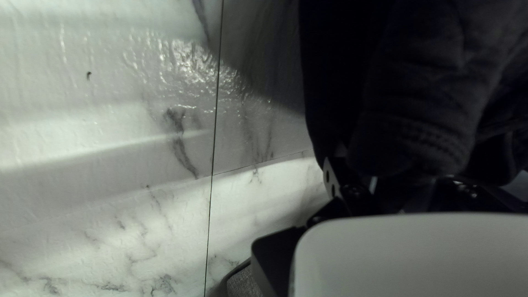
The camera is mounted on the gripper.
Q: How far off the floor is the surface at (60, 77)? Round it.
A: It's 0 cm up.
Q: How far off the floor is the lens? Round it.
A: The camera is at 15 cm.
